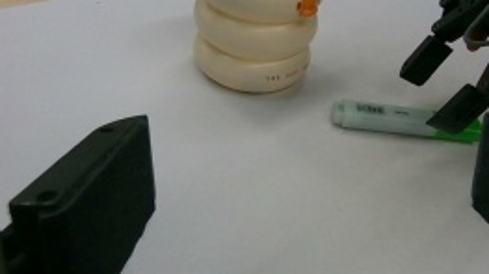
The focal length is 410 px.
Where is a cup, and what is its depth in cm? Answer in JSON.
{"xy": [257, 4], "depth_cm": 28.3}
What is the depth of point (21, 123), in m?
0.273
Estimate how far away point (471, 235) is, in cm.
25.8
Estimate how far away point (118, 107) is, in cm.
30.1
